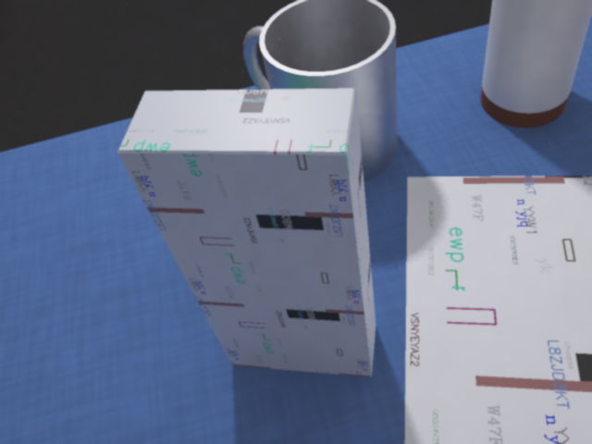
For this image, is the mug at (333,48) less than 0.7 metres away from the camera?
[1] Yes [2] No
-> [1]
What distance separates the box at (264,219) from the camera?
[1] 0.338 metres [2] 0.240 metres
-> [2]
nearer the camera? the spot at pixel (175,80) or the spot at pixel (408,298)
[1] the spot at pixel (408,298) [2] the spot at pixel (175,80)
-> [1]
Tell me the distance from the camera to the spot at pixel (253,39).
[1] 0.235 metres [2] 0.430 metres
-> [2]
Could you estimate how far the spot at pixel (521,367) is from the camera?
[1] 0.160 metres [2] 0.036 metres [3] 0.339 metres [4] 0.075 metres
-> [3]
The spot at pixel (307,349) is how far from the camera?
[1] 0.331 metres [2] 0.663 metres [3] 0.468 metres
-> [1]
